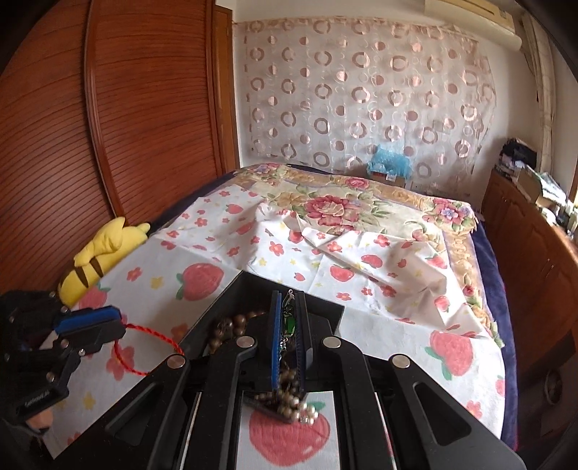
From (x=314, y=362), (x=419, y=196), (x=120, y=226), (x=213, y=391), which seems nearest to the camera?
(x=213, y=391)

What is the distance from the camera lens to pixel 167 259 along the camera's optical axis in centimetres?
36.5

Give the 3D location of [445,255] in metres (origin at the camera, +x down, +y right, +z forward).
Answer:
(0.047, 0.655, 0.755)

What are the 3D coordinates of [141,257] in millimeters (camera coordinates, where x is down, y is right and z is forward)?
(28, -288, 369)

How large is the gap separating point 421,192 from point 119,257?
2080 mm

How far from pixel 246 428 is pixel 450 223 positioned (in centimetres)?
118.5

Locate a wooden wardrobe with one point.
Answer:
(108, 127)

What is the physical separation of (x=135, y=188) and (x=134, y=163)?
11.0cm

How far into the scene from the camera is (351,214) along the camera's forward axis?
992 mm

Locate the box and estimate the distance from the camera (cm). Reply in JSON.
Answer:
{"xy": [253, 297], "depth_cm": 26.4}

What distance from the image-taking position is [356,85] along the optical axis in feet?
4.651

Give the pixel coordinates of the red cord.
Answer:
(152, 349)

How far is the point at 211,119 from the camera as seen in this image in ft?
3.491

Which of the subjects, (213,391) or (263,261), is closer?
(213,391)

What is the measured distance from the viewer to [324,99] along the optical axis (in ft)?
5.227

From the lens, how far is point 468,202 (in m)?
1.501

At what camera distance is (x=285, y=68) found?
1.520m

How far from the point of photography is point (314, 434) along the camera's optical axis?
0.158 meters

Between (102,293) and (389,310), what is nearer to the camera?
(102,293)

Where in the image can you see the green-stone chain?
(289, 325)

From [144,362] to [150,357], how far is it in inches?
0.46
